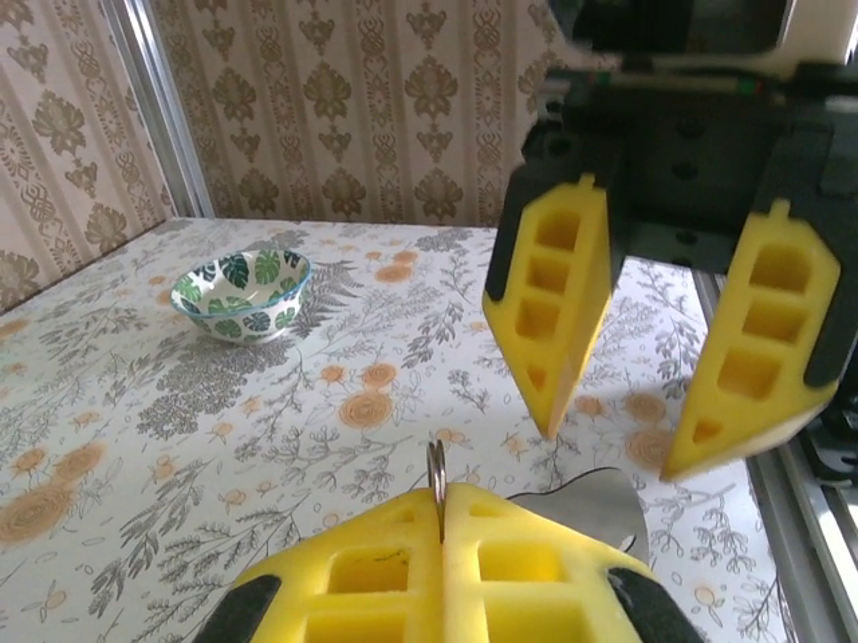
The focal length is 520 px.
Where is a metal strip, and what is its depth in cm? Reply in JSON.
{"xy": [132, 26], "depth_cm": 67.1}
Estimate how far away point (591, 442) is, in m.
0.346
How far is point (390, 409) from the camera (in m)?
0.389
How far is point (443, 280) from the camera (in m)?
0.551
